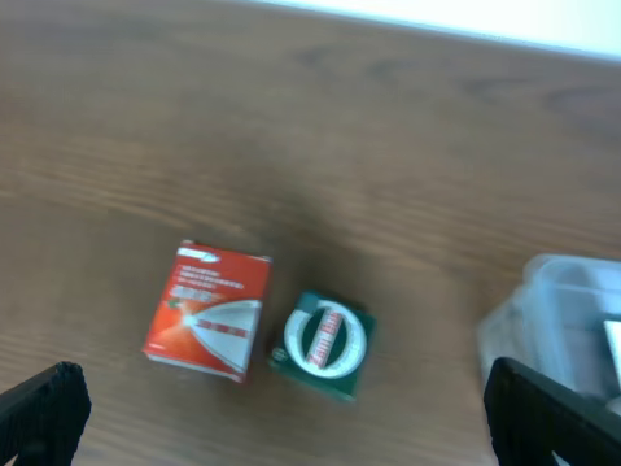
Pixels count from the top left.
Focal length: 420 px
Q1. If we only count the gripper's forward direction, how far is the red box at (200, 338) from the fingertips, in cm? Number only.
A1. 16.0

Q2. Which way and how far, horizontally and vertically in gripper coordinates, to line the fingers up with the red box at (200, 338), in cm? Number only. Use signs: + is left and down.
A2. (5.3, 12.2)

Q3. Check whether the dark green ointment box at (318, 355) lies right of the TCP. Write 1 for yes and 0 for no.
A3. 1

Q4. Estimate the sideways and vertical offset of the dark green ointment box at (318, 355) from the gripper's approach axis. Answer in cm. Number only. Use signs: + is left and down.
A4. (-3.0, 13.5)

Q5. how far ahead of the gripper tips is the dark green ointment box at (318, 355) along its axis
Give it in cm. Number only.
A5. 15.8

